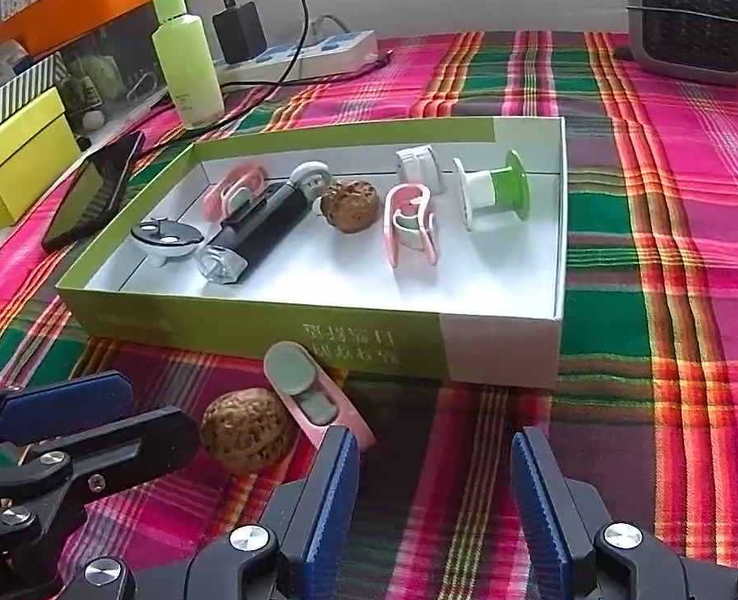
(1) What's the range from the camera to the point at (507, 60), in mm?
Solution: 426 mm.
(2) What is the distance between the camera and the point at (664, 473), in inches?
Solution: 5.2 in.
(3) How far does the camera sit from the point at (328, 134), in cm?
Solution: 28.9 cm.
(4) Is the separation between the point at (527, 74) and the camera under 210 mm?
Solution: Nope.
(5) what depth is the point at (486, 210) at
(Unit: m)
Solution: 0.244 m.
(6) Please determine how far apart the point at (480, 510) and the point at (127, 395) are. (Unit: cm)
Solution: 13.4 cm.
